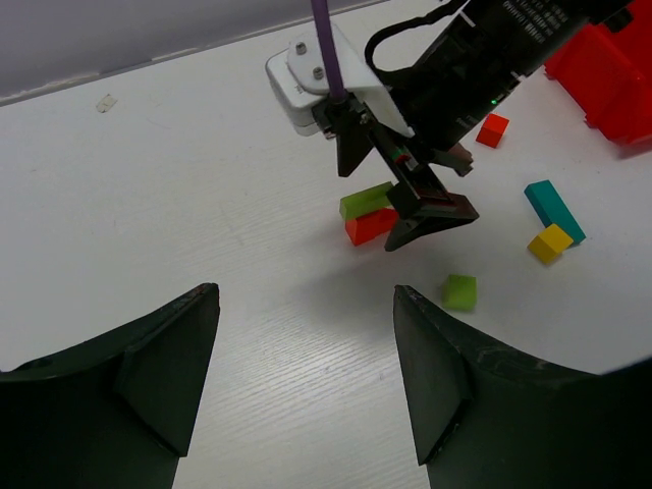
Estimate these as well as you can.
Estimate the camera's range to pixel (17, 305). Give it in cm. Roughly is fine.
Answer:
Pixel (17, 305) sits about 40 centimeters away.
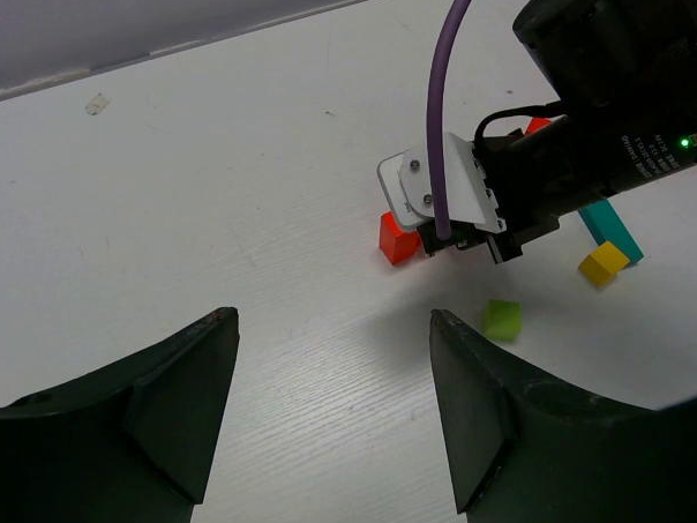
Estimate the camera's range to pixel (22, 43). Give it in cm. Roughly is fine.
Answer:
Pixel (22, 43) sits about 53 centimeters away.
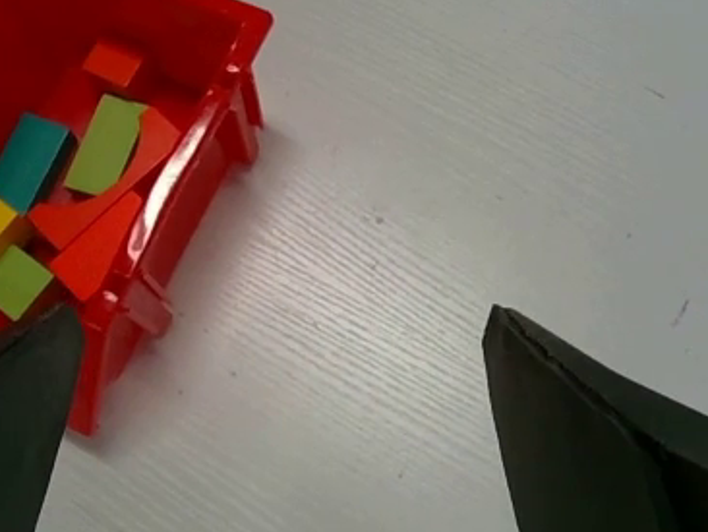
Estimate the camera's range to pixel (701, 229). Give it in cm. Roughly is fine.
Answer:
Pixel (701, 229) sits about 36 centimeters away.
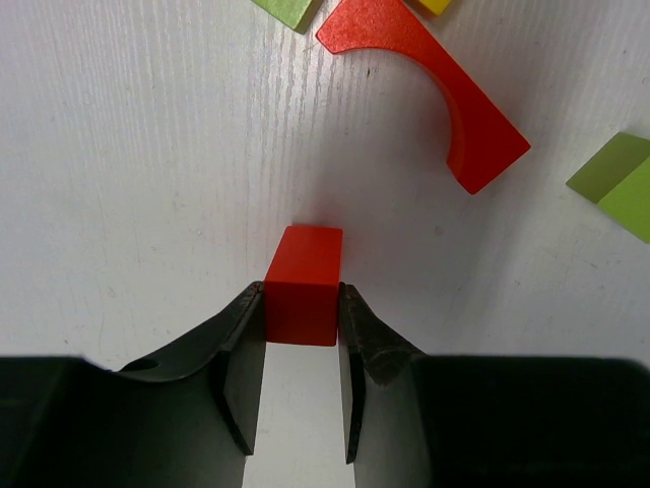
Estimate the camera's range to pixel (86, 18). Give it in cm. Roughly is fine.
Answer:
Pixel (86, 18) sits about 15 centimeters away.
